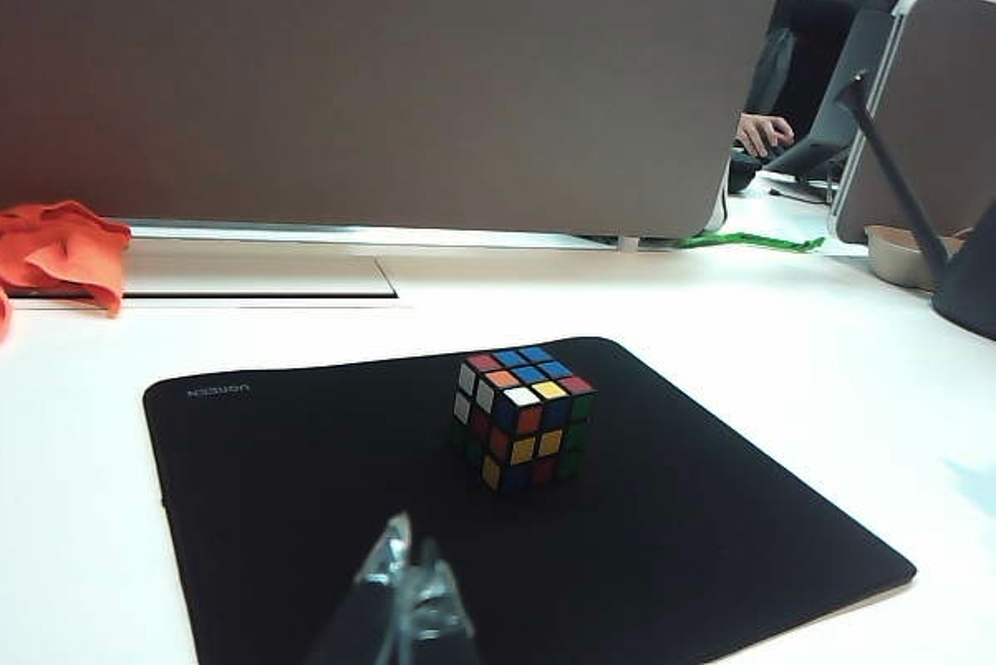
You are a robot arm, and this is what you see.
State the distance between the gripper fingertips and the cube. 31.1 centimetres
